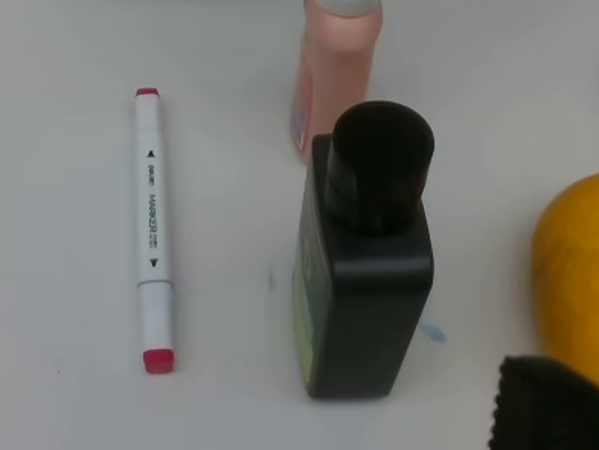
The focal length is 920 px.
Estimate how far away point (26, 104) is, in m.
0.481
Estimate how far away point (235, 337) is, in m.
0.399
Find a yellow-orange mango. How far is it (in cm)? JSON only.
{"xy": [596, 267], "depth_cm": 35.5}
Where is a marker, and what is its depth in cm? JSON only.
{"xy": [153, 229], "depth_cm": 41.5}
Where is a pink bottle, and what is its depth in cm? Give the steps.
Position in the image: (339, 48)
Endpoints: (301, 50), (372, 58)
Size in the image = √((372 − 301)² + (58 − 50)²) = 71 px
Real size ≈ 3.1 cm
Distance from the camera = focal length × real size / size in the image = 920 × 3.1 / 71 = 40.2 cm
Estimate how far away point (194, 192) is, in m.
0.446
